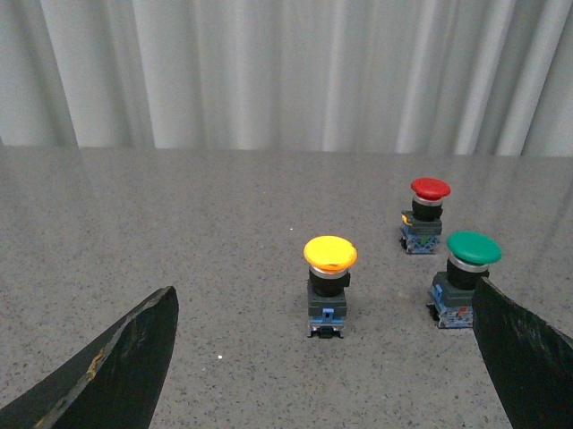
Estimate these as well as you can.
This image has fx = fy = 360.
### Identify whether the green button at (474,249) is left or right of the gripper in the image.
right

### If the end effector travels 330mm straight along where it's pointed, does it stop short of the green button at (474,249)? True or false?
false

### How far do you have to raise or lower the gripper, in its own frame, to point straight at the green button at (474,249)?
down: 84mm

